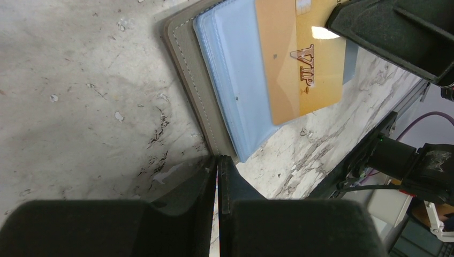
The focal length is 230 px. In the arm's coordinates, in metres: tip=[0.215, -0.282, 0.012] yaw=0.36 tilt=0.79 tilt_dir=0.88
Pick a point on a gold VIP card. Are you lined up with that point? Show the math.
Gold VIP card: pixel (303, 50)
Where the gripper would land if it went straight down: (214, 157)
Gap right in the image: about 0.054 m
Gap up in the image: about 0.063 m
Image right, in the arm's axes = (cos(yaw), sin(yaw)) = (cos(0.36), sin(0.36)) = (0.936, 0.352)
Image up, in the arm's axes = (-sin(yaw), cos(yaw)) = (-0.352, 0.936)
Move = gap right * image right + gap up * image up = 0.054 * (0.936, 0.352) + 0.063 * (-0.352, 0.936) = (0.028, 0.078) m
New position = tip + move = (0.215, -0.282) + (0.028, 0.078) = (0.243, -0.204) m
Distance to move = sqrt(0.028^2 + 0.078^2) = 0.083 m
Lined up (within 0.02 m)? 0.083 >= 0.02, so no
